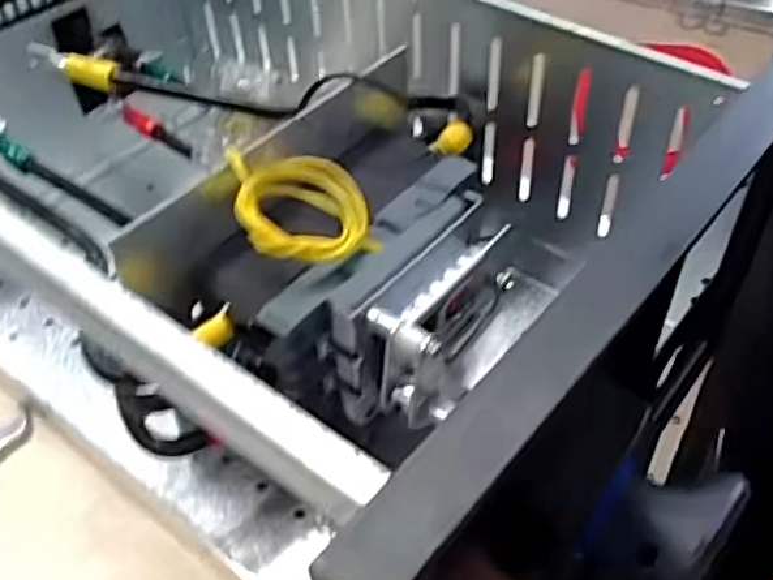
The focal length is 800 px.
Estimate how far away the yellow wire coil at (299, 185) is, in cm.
33.3
